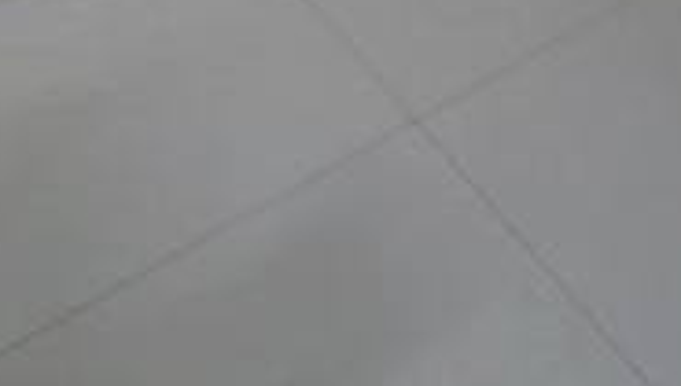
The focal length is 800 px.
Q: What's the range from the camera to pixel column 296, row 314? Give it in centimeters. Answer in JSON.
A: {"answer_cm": 19.1}
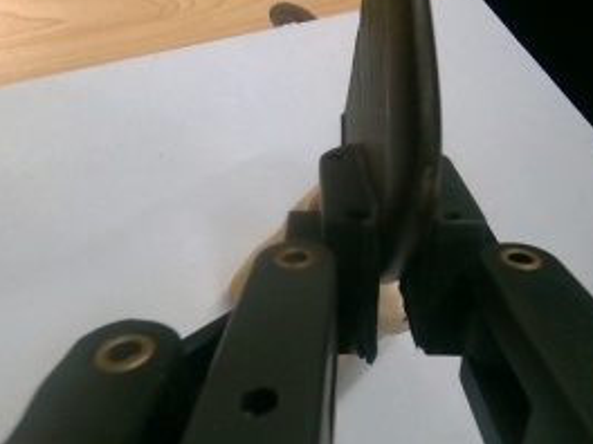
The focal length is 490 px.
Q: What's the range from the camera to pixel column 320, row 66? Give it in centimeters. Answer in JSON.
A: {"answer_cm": 36.0}
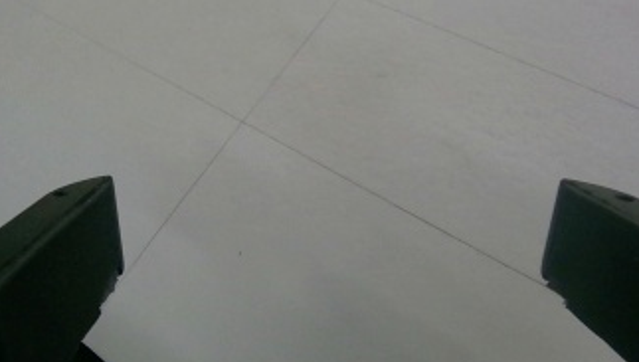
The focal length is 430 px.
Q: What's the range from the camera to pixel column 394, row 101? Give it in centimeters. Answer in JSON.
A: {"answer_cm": 19.8}
